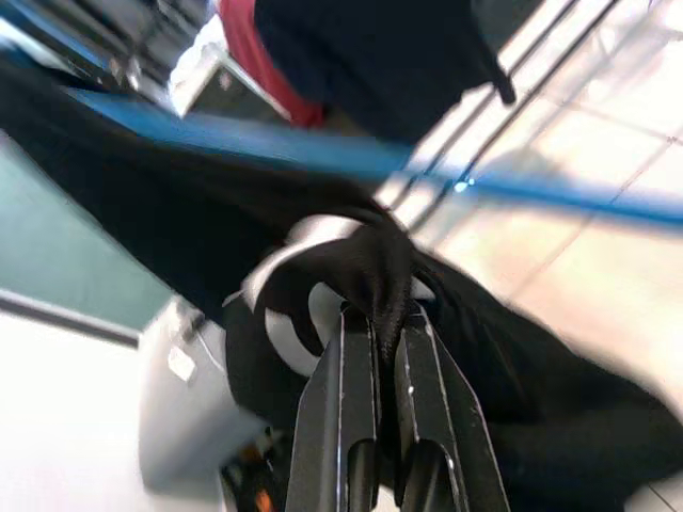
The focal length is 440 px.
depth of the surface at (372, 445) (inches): 2.6
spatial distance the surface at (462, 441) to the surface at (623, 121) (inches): 46.8
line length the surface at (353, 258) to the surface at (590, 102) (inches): 47.8
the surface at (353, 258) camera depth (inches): 4.0
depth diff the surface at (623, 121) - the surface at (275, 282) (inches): 35.3
